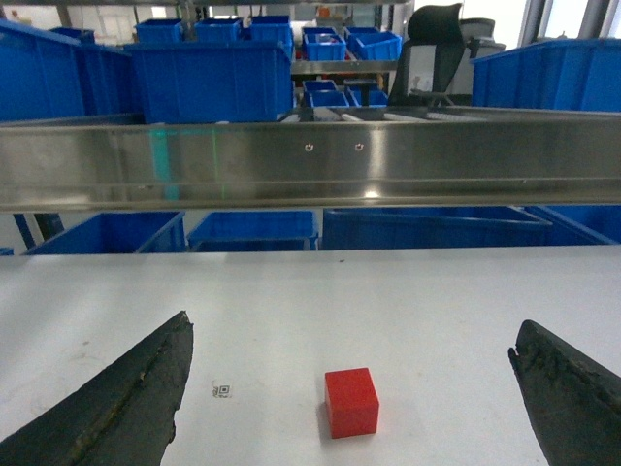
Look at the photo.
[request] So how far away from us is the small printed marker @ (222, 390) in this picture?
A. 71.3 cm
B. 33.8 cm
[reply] B
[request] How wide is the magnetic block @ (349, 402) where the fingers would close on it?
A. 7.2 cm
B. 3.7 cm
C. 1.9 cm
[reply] B
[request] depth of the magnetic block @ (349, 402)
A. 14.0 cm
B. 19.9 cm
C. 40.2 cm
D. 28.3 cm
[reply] D
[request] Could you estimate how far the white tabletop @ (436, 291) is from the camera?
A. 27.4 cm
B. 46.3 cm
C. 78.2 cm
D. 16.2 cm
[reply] B
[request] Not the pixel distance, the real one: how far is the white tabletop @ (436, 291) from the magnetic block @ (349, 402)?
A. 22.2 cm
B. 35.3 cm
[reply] A
